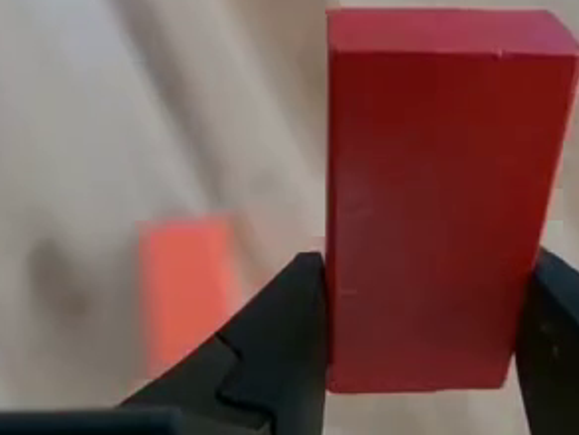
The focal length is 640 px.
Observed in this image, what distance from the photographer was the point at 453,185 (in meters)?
0.08

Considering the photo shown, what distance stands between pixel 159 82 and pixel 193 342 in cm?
10.6

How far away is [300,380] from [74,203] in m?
0.20

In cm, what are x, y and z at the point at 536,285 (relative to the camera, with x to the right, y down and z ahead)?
(3.5, 0.9, 8.9)

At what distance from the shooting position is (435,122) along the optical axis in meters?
0.08

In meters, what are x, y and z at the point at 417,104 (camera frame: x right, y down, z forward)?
(0.016, -0.014, 0.077)

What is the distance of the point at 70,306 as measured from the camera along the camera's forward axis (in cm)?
25.6

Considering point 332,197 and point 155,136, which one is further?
point 155,136

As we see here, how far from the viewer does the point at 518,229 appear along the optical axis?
0.09 metres

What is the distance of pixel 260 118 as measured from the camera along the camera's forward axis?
0.27 m

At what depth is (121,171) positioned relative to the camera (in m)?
0.26

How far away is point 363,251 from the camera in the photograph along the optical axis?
89mm

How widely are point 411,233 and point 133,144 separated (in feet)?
0.64

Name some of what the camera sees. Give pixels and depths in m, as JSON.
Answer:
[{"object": "red block", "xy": [445, 195], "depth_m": 0.084}]

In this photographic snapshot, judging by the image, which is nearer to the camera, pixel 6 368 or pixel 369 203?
pixel 369 203

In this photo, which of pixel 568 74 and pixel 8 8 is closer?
pixel 568 74

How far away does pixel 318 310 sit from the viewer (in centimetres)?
9.1

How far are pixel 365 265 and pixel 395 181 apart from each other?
1.4 cm
